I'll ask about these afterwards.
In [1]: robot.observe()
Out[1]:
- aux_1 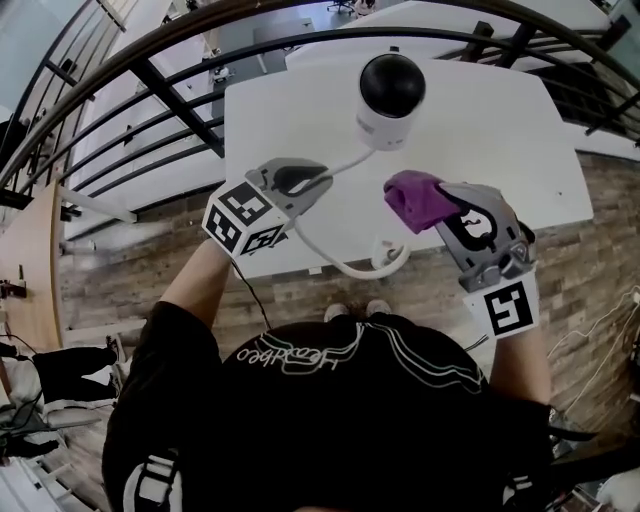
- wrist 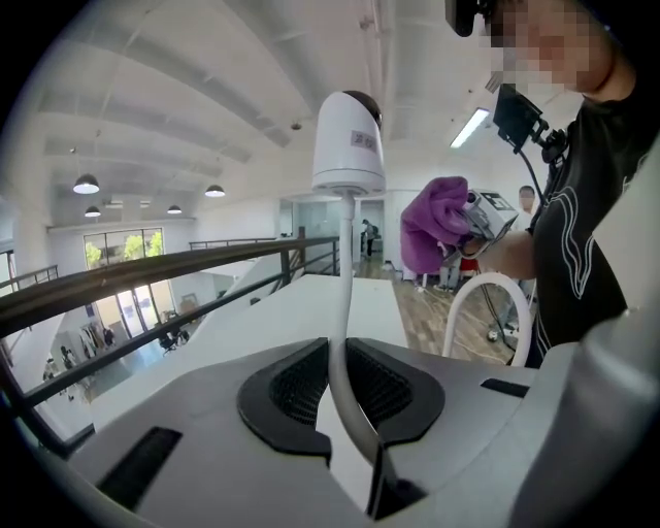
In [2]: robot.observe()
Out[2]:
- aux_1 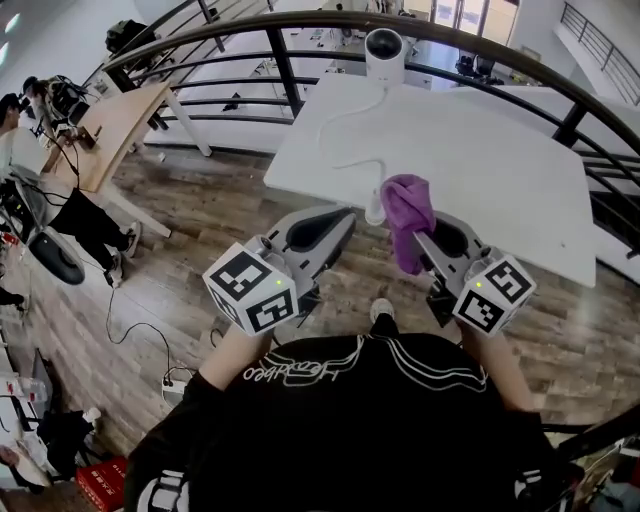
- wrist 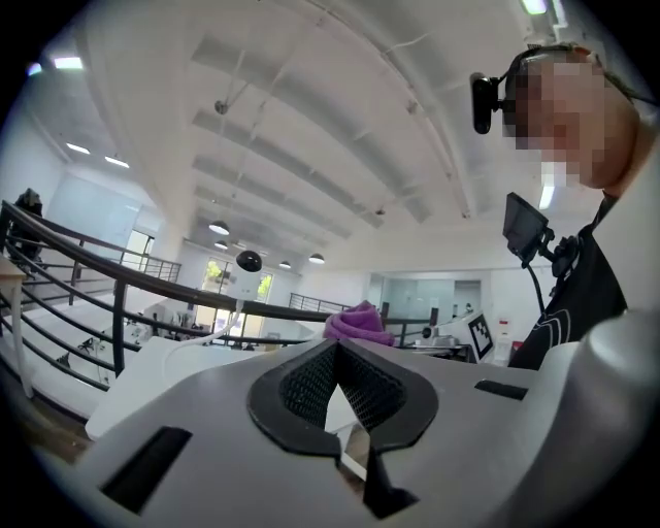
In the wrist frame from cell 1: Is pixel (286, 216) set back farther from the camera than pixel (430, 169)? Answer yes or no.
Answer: yes
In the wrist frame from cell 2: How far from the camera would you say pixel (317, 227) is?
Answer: about 20.3ft
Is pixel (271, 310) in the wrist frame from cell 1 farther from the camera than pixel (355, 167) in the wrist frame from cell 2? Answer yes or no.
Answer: no
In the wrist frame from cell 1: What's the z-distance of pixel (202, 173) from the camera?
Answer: about 13.4ft
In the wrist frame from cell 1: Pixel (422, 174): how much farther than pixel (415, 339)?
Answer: about 6.1ft
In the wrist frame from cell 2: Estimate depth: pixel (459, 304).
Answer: about 15.4ft
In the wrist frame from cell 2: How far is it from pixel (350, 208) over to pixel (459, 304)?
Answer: about 16.9ft
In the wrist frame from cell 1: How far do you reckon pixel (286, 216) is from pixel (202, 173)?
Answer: about 12.0ft
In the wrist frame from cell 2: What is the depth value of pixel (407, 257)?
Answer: about 14.7ft
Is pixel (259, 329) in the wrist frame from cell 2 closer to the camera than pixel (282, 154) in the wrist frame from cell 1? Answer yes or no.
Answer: no
